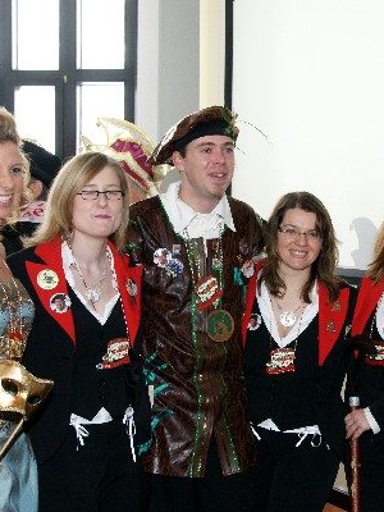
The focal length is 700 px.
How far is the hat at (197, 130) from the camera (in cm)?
193.0
